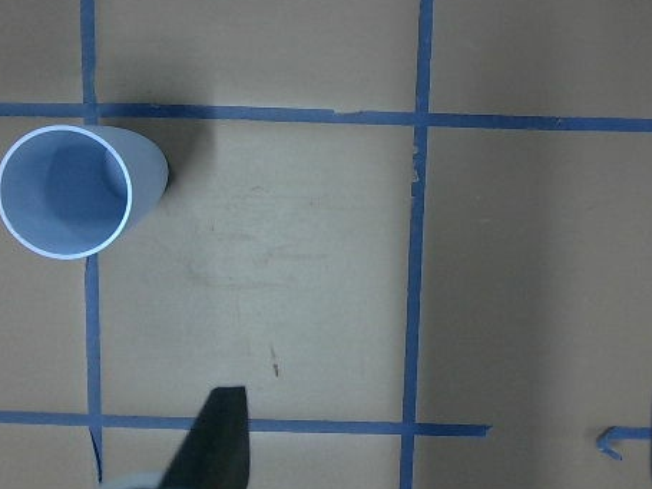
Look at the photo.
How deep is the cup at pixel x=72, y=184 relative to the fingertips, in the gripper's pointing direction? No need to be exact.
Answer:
30 centimeters
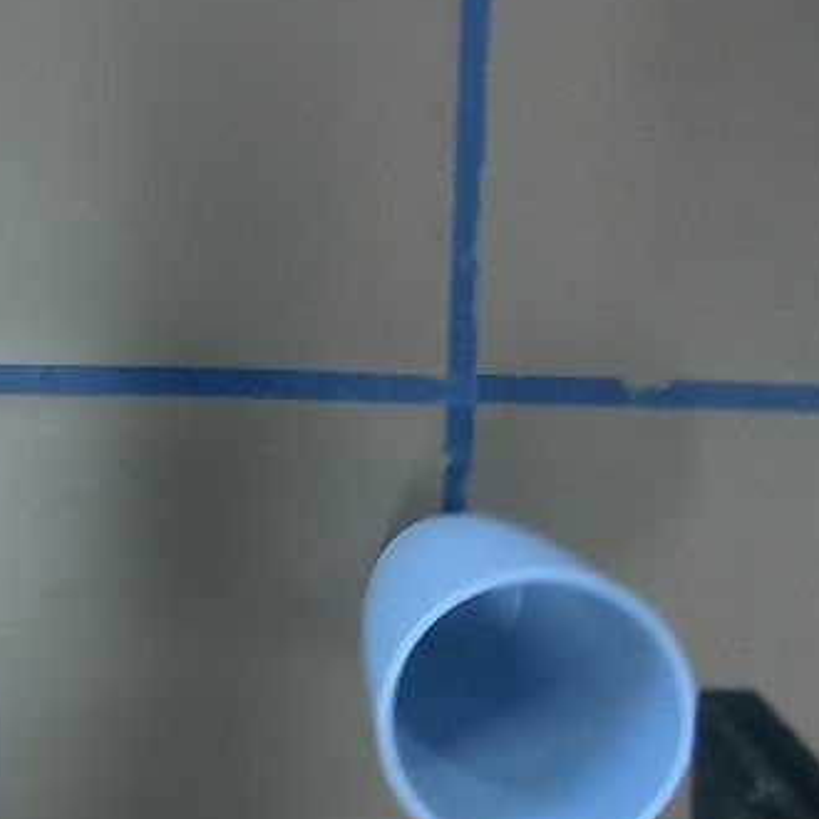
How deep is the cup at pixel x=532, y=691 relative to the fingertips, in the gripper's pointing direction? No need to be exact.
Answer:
19 centimeters
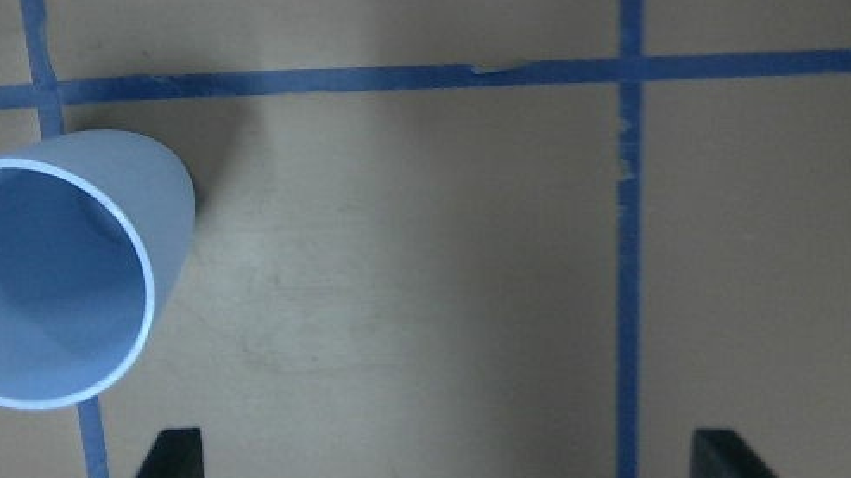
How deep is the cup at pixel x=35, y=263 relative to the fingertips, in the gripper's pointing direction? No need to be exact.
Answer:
15 centimeters
